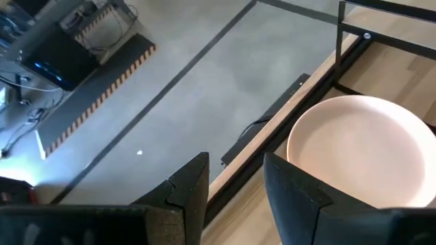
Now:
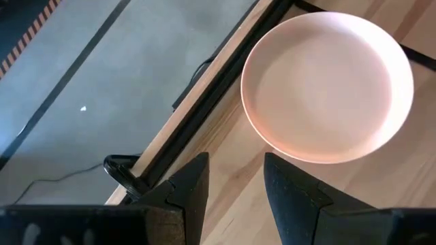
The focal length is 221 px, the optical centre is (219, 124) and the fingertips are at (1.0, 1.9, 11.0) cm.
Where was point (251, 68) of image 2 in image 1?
[296, 134]
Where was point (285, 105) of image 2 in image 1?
[326, 167]
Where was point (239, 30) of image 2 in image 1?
[288, 103]
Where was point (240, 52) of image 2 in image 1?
[288, 121]
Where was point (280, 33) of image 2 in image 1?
[323, 109]
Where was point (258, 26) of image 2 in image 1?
[304, 101]
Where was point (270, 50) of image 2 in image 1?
[314, 121]
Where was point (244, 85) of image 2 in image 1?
[290, 147]
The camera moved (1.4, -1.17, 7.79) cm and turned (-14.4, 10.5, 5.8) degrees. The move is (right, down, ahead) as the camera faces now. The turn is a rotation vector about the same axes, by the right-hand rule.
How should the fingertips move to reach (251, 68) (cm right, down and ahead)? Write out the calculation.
In image 1: (296, 134)
Lens distortion: small
Corrected for the turn = (296, 134) rotated by (14.4, -10.5, -5.8) degrees = (252, 73)
Disparity in y = 73 − 68 = 5 px, too small to triangulate
Depth by eye ≈ 28.7 cm
Right of the camera = (x − centre x) × depth ÷ focal length = (251 − 219) × 28.7 ÷ 221 = 4.2 cm
Down from the camera = (y − centre y) × depth ÷ focal length = (68 − 124) × 28.7 ÷ 221 = -7.3 cm
Offset = (right, down, depth) − fingertips = (4.2, -7.3, 28.7) − (1.0, 1.9, 11.0) = (3.2, -9.2, 17.7) cm
Between the fingers? no
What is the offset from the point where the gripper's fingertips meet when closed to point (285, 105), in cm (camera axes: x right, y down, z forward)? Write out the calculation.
In image 1: (326, 167)
Lens distortion: small
Corrected for the turn = (326, 167) rotated by (14.4, -10.5, -5.8) degrees = (279, 102)
Disparity in x = 279 − 285 = -6 px, too small to triangulate
Depth by eye ≈ 28.2 cm
Right of the camera = (x − centre x) × depth ÷ focal length = (285 − 219) × 28.2 ÷ 221 = 8.4 cm
Down from the camera = (y − centre y) × depth ÷ focal length = (105 − 124) × 28.2 ÷ 221 = -2.4 cm
Offset = (right, down, depth) − fingertips = (8.4, -2.4, 28.2) − (1.0, 1.9, 11.0) = (7.4, -4.3, 17.2) cm
Between the fingers? no
